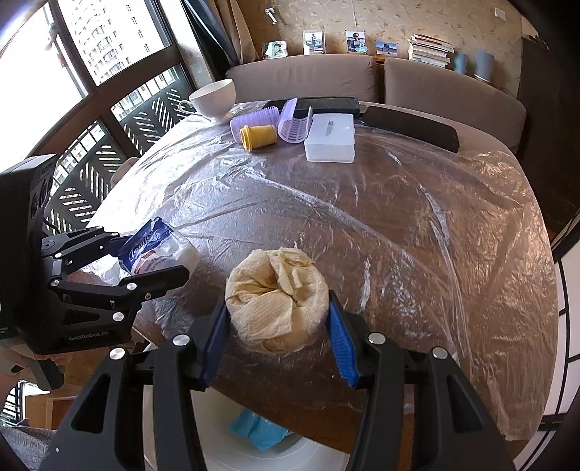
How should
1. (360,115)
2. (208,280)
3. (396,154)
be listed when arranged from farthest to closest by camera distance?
(360,115), (396,154), (208,280)

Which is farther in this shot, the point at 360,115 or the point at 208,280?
the point at 360,115

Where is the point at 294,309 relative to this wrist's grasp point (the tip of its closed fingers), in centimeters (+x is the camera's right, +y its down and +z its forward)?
(0.5, -0.7, -3.0)

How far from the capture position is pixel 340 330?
84 millimetres

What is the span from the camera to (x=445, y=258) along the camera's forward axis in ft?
0.478

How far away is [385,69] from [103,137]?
1572mm

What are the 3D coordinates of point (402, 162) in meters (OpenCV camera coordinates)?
(0.137, -0.092, 0.213)

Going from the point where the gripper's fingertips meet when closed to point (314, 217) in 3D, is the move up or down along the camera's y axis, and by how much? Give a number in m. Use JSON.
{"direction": "up", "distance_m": 0.060}

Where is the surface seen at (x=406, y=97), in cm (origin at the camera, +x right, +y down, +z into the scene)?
(67.2, -78.7, 86.2)

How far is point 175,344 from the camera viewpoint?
6.8 centimetres

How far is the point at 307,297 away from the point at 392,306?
77 millimetres

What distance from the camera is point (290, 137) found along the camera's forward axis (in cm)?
27.0

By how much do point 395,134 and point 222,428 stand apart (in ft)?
1.776

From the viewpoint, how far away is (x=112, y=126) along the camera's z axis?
2.617 feet

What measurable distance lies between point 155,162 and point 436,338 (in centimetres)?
46.6

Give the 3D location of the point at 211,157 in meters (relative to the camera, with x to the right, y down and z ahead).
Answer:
(-0.101, -0.125, 0.296)

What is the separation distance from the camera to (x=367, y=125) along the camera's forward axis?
25.9 centimetres

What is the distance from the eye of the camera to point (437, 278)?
5.49 inches

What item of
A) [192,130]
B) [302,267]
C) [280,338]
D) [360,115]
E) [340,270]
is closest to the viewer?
[280,338]

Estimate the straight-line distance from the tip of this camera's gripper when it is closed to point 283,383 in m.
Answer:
0.058

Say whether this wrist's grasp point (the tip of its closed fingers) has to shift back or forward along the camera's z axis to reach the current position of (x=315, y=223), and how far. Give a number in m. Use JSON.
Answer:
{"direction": "forward", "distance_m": 0.065}

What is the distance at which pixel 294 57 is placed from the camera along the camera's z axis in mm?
944

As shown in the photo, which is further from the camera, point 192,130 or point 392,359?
point 192,130

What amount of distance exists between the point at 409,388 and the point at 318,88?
4.419 ft

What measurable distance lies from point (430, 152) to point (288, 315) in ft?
0.854

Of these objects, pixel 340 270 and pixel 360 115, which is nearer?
pixel 340 270

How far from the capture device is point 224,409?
318 mm
